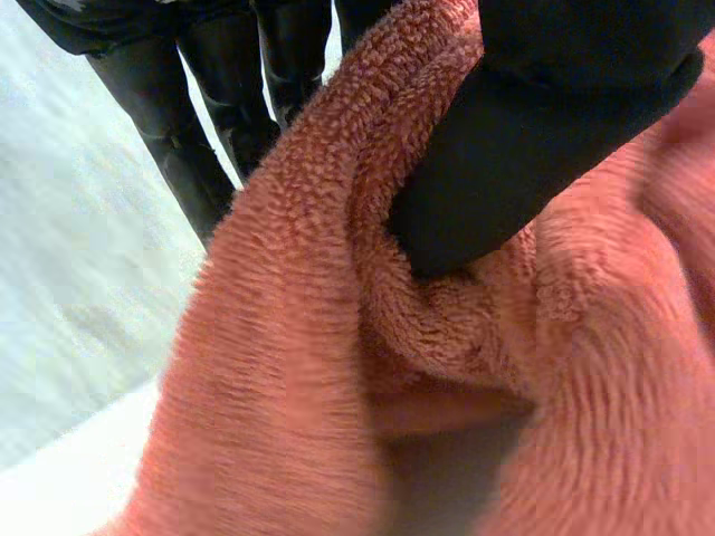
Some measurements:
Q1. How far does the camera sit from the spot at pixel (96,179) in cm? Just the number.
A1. 53.6

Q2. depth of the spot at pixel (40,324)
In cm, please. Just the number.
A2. 48.6

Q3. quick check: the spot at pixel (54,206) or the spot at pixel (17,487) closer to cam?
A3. spot at pixel (17,487)

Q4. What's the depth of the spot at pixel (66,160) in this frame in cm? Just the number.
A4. 51.7

